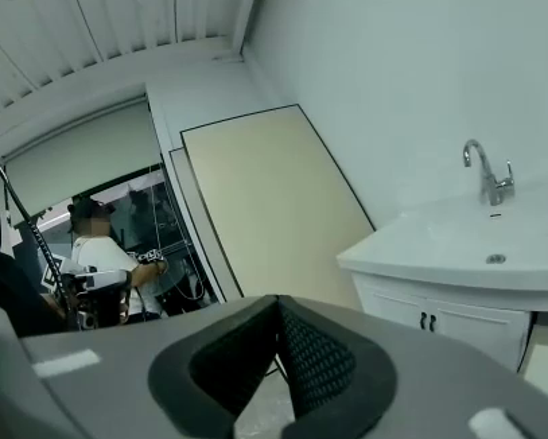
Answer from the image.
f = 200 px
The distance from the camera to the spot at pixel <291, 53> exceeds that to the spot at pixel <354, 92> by 27 cm.
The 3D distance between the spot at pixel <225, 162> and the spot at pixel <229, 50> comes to 148 cm.
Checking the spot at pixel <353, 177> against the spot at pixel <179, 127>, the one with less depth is the spot at pixel <353, 177>.
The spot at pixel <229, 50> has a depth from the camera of 168 cm.
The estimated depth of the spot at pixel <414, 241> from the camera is 65 cm.
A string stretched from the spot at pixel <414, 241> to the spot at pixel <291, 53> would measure 152 cm.
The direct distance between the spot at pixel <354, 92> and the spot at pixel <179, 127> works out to 140 cm.
